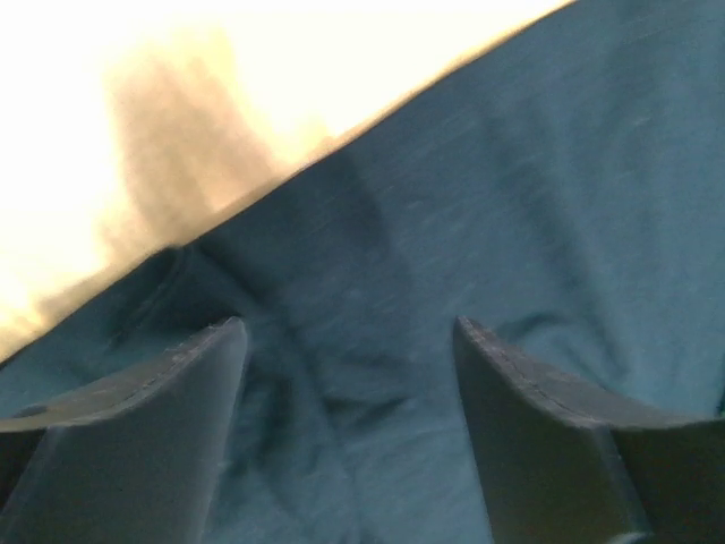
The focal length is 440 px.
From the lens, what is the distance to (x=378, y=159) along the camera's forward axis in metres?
0.158

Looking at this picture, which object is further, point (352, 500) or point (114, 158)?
point (352, 500)

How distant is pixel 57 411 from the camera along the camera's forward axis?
73 millimetres

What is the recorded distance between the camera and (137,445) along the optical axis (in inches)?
3.16

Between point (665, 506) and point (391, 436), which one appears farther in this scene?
point (391, 436)

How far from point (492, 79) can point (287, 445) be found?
173 mm

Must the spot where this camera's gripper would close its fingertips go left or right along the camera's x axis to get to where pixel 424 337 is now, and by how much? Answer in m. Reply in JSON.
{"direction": "right", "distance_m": 0.033}

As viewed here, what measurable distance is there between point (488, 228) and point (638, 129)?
0.079m

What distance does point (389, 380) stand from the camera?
0.210 m

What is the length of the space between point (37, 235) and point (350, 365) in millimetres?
124

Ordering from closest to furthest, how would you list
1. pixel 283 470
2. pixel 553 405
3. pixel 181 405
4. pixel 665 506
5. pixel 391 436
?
pixel 665 506, pixel 553 405, pixel 181 405, pixel 283 470, pixel 391 436

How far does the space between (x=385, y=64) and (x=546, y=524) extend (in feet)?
0.441

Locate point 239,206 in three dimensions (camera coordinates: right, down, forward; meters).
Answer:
(-0.043, -0.024, 0.151)

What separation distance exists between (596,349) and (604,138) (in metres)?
0.126

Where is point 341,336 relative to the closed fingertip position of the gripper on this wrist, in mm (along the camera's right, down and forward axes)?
(-4, 8, 38)

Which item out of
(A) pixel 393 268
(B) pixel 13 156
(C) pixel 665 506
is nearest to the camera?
(C) pixel 665 506

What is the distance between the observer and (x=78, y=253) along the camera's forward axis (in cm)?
14.0

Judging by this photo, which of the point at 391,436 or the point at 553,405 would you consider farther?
the point at 391,436

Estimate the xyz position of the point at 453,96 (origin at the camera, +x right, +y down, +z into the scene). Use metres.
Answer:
(0.031, -0.064, 0.157)

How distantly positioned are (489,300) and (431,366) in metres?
0.042

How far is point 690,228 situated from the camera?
0.773 feet

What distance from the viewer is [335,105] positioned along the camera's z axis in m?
0.146

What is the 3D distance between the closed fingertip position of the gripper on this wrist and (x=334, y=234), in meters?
0.037

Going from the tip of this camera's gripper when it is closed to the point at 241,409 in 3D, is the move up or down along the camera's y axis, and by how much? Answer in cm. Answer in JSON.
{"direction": "down", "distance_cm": 3.9}

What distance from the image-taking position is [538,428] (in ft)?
0.259

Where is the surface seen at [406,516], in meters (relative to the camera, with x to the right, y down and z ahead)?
(0.025, 0.147, 0.272)

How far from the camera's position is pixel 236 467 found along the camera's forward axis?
0.195 m
